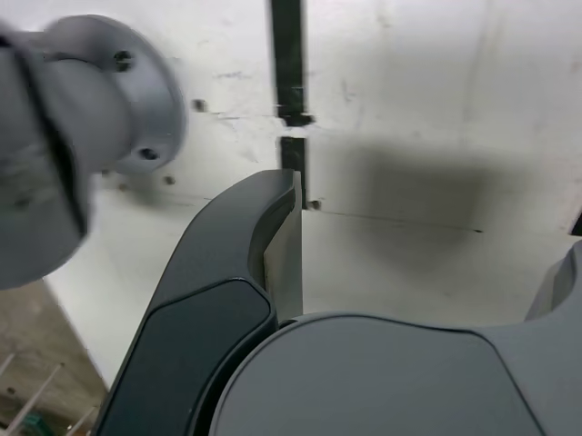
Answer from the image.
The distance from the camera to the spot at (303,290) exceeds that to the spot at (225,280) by 234mm.
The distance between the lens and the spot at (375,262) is 275mm.
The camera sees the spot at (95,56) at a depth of 214mm.
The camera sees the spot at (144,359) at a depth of 64mm.
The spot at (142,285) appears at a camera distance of 361mm.
